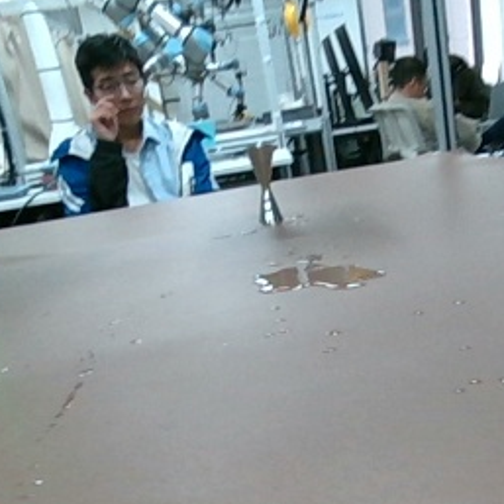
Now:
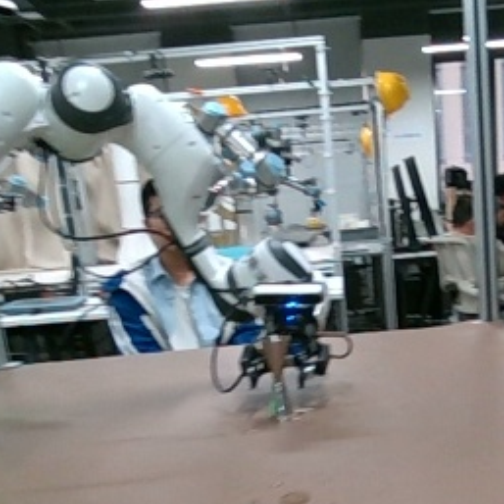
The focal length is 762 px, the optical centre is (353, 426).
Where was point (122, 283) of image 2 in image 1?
[71, 149]
